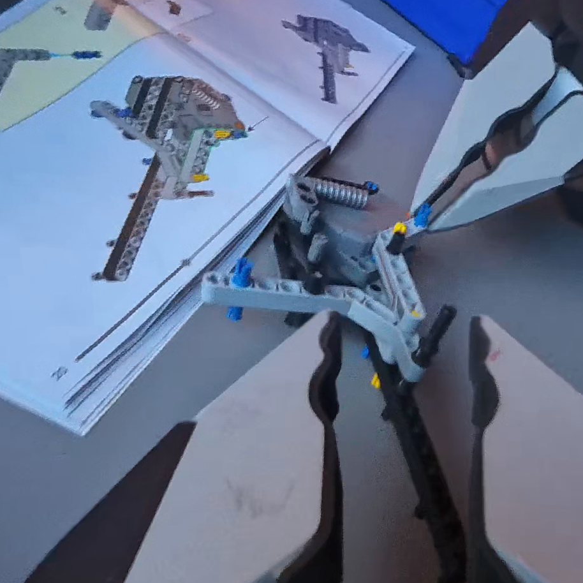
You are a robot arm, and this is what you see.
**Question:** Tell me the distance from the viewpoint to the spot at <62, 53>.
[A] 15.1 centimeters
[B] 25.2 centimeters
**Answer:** B

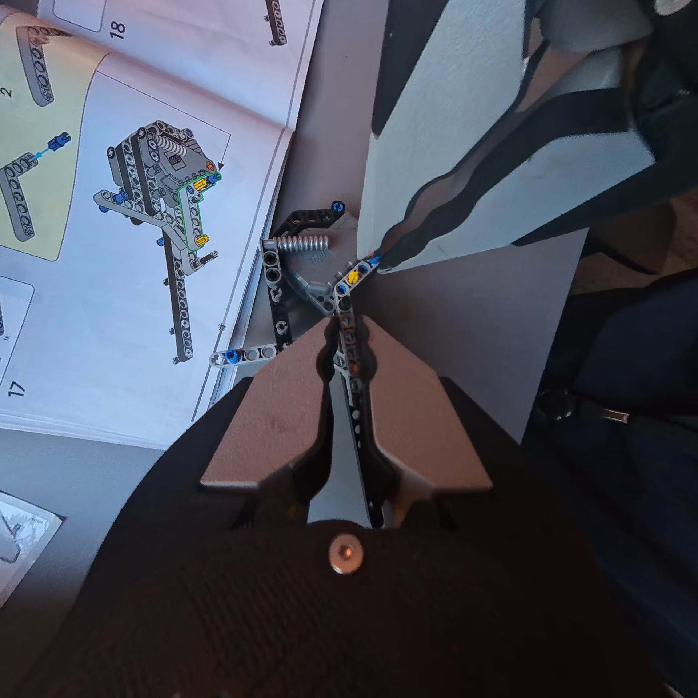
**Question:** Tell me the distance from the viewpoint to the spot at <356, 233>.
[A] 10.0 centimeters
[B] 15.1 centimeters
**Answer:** B

